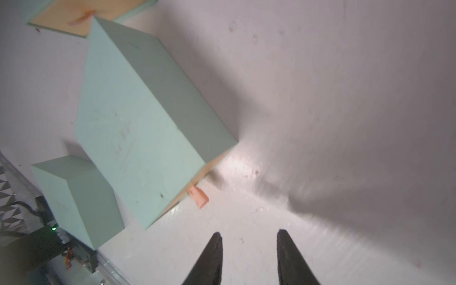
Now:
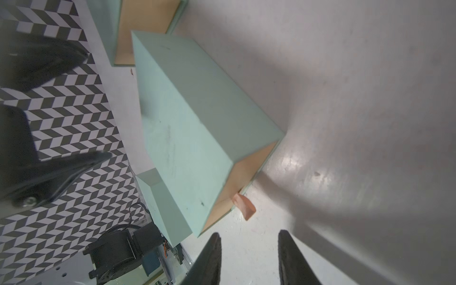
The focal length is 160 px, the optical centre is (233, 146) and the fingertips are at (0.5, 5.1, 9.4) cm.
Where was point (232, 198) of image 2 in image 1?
[188, 190]
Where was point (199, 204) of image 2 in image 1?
[157, 196]
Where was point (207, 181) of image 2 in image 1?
[175, 176]
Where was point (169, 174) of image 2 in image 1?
[117, 167]
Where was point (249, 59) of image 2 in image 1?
[216, 81]
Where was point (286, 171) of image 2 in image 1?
[235, 169]
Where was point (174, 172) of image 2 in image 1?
[125, 166]
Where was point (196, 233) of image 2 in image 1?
[144, 225]
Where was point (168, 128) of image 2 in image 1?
[128, 123]
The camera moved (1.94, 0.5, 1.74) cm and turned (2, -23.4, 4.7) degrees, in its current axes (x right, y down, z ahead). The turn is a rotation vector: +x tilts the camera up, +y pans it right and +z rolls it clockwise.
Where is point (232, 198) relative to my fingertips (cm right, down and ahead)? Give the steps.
In image 1: (188, 190)
Lens distortion: small
Corrected for the turn = (188, 190) rotated by (-2, 23.4, -4.7) degrees = (258, 196)
Disparity in x = 258 - 232 = 26 px
Pixels from centre = 258 - 233 = 25 px
Depth = (focal length * move right - pixels from centre * move ahead) / disparity = (160 * 1.94 - 25 * 1.74) / 26 = (310.4 - 43.5) / 26 = 266.9 / 26 = 10.3 cm
Right of the camera ≈ 0.0 cm
Down from the camera ≈ 3.1 cm
Offset = (right, down, depth) - fingertips = (0.0, 3.1, 10.3) - (0.5, 5.1, 9.4) = (-0.5, -2.0, 0.9) cm
Would closing now pinch that exact spot? no
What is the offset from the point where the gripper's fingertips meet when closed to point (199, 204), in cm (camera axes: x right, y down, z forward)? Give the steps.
In image 1: (157, 196)
Lens distortion: small
Corrected for the turn = (157, 196) rotated by (-2, 23.4, -4.7) degrees = (231, 200)
Disparity in x = 231 - 199 = 32 px
Pixels from centre = 231 - 233 = -2 px
Depth = (focal length * move right - pixels from centre * move ahead) / disparity = (160 * 1.94 - (-2) * 1.74) / 32 = (310.4 - (-3.48)) / 32 = 313.88 / 32 = 9.8 cm
Right of the camera ≈ -2.1 cm
Down from the camera ≈ 3.3 cm
Offset = (right, down, depth) - fingertips = (-2.1, 3.3, 9.8) - (0.5, 5.1, 9.4) = (-2.6, -1.8, 0.4) cm
Would closing now pinch that exact spot? maybe
